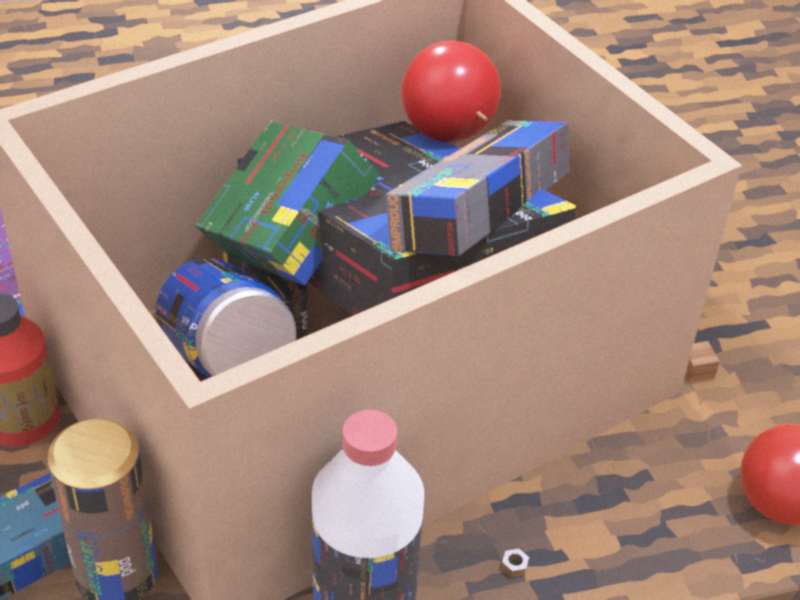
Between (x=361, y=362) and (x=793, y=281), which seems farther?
(x=793, y=281)

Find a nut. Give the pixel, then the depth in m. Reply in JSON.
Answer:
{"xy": [515, 557], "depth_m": 0.903}

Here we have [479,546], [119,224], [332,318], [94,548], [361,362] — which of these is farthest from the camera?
[332,318]

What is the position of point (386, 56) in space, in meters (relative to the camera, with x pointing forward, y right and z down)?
(1.036, -0.010, -0.189)

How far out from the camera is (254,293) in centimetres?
88.1

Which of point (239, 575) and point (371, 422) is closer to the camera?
point (371, 422)

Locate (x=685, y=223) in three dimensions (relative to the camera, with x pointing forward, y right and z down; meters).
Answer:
(0.874, 0.187, -0.050)

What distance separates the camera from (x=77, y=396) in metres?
0.948

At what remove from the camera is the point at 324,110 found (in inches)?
40.71

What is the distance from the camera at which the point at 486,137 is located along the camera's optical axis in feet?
3.097

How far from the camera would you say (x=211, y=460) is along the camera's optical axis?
2.430 feet

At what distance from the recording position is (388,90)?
1061 mm

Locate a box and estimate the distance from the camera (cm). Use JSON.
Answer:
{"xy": [476, 188], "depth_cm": 83.5}

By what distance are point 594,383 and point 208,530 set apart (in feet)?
0.995

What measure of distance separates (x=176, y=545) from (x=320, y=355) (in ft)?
0.643

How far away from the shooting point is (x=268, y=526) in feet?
2.669

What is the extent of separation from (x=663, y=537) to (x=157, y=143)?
1.485 ft

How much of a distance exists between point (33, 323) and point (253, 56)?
0.245m

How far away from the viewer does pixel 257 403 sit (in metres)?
0.733
